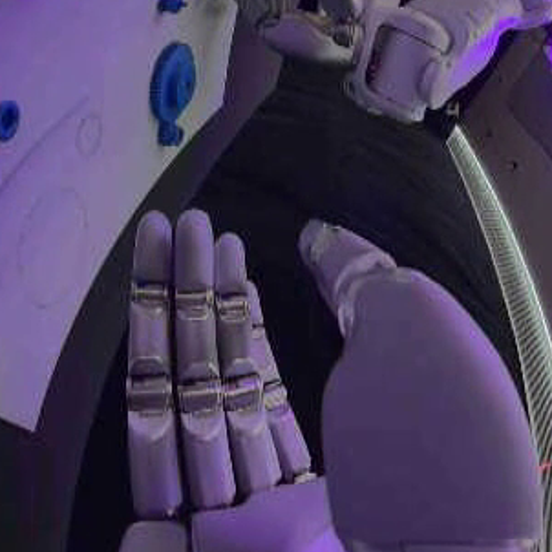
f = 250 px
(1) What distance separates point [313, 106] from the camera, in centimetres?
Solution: It's roughly 150.7 centimetres from the lens.
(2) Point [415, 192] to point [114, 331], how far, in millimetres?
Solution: About 1597 millimetres apart.
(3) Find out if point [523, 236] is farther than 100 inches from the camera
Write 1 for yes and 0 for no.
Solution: 0
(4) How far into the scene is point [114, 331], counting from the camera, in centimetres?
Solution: Approximately 25.2 centimetres.
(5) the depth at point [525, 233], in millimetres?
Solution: Close to 1145 millimetres.
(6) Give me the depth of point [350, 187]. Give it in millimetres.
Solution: The depth is 1167 millimetres.
